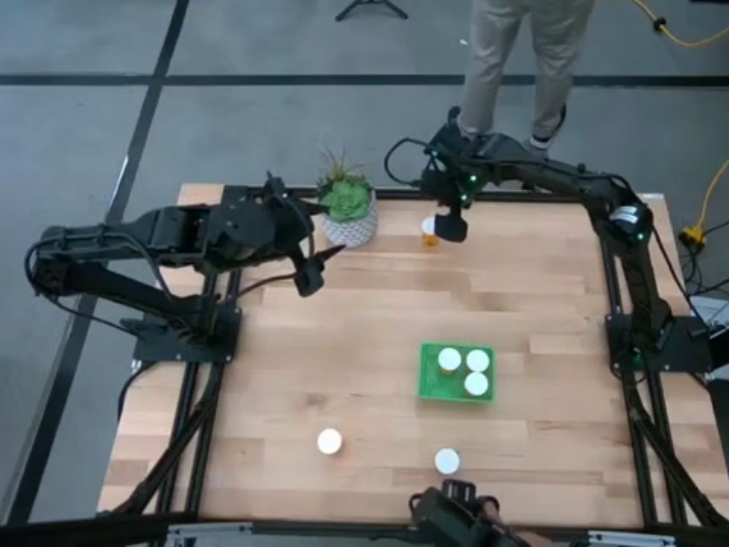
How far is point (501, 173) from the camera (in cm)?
82.0
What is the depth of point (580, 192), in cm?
75.2
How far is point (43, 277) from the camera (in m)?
0.682
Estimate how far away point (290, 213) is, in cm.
65.9
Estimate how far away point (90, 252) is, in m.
0.645
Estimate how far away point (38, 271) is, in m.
0.674
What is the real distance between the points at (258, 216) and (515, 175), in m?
0.434
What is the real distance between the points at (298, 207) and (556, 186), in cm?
40.7
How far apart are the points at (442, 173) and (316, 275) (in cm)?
37.7
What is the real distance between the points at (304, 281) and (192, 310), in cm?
32.6
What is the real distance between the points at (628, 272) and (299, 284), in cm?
55.6
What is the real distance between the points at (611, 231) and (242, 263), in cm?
55.2
